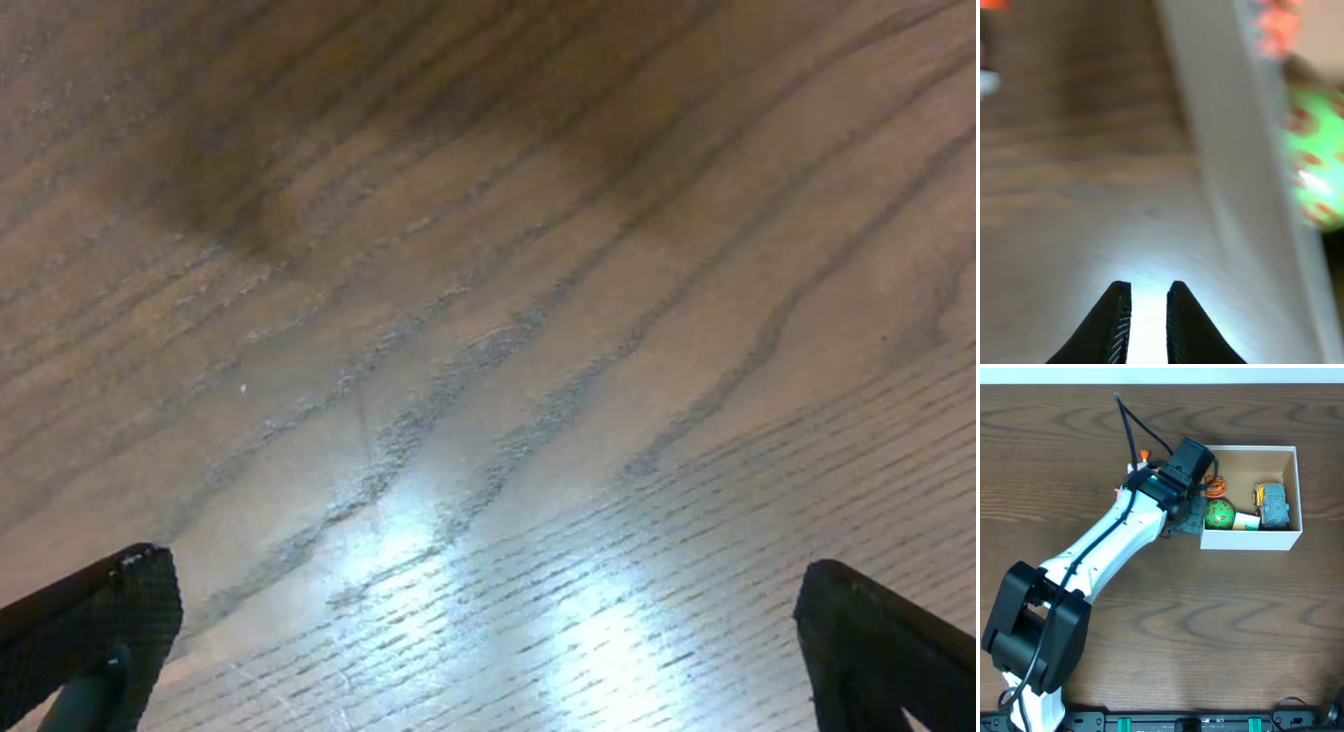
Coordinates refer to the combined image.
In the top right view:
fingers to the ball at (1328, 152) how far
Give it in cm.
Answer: 8.6
